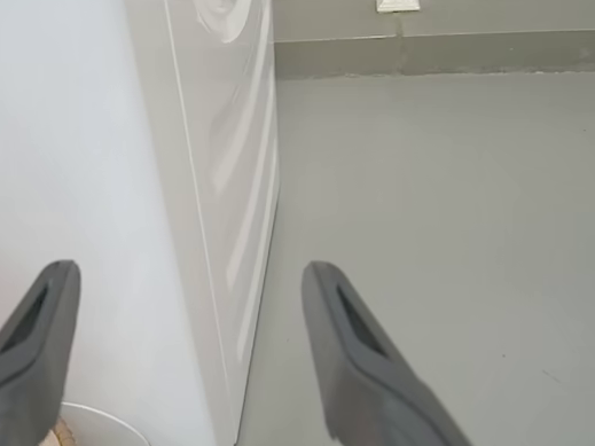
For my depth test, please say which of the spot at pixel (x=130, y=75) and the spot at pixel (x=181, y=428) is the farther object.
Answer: spot at pixel (x=181, y=428)
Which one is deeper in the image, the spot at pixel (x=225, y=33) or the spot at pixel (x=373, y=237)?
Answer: spot at pixel (x=373, y=237)
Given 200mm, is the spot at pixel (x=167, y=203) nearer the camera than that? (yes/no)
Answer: No.
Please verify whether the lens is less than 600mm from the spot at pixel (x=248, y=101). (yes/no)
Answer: Yes.
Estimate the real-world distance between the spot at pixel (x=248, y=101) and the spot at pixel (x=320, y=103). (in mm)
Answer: 498
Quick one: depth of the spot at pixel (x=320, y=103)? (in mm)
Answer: 927
